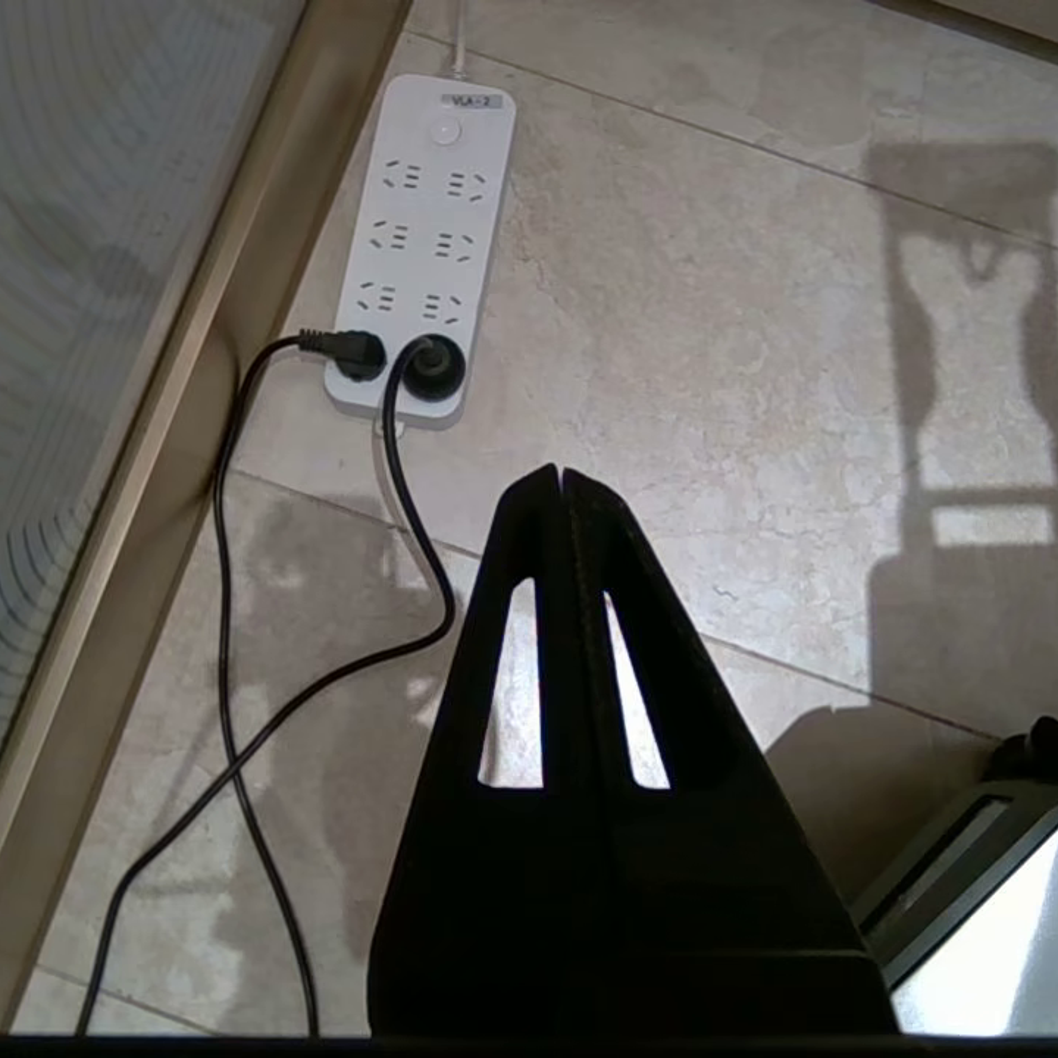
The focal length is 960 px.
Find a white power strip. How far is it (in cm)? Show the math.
Pixel: (448, 119)
Edge pixels: (396, 411), (446, 80)
Size in the image = √((446 - 396)² + (411 - 80)²) = 335 px
Actual size ≈ 22.3 cm
Distance = focal length · actual size / size in the image = 960 · 22.3 / 335 = 63.9 cm
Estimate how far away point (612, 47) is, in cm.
65.3
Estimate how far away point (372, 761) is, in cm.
59.7
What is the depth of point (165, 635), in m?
0.60
